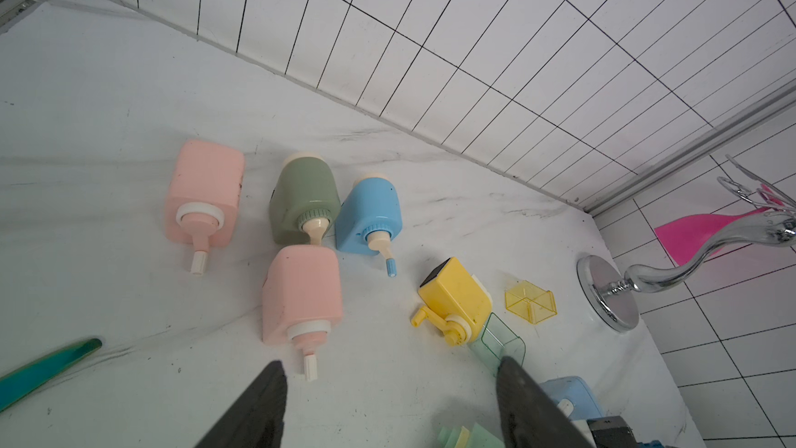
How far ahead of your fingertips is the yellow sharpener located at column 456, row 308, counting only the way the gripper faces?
Around 0.212m to go.

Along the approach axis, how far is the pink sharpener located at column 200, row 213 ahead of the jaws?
Approx. 0.156m.

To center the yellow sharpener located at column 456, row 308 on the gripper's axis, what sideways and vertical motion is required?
Shift 0.093m to the right and 0.192m down.

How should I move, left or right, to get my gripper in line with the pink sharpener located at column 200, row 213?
I'm going with left.

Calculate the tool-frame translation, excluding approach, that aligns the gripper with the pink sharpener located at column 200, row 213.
Move the gripper 0.145m to the left and 0.036m down.

